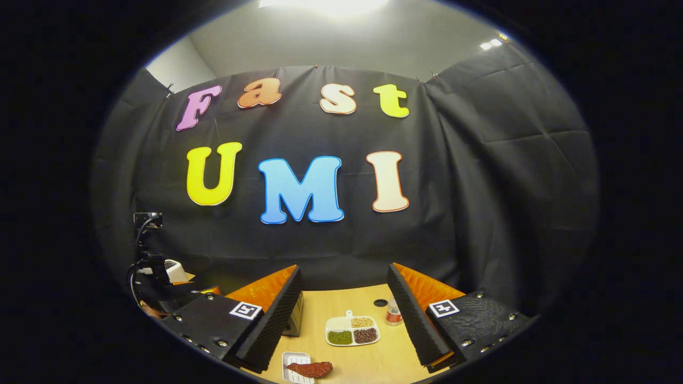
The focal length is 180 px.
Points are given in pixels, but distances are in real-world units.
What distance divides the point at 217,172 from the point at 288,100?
505 mm

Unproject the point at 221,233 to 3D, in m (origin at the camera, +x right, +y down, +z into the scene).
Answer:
(-0.518, 0.186, 0.583)

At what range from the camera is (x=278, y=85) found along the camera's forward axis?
2.195 feet

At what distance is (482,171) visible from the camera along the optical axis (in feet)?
1.86

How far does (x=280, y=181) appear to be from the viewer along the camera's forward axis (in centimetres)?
65.7

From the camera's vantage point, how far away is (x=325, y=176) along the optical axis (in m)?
0.69

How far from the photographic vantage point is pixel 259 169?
0.64m

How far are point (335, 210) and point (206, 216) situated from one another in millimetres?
580

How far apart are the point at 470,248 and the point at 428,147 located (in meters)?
0.61

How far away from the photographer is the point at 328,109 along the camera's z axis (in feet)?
2.36

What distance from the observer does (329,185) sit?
69.5 cm

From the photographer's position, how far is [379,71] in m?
0.82

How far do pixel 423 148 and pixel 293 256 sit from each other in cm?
86.0

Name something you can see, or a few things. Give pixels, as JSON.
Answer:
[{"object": "tabletop", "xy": [368, 357]}, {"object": "food", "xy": [311, 368]}]

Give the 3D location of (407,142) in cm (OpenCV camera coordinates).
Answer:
(33.2, -30.8, 78.3)
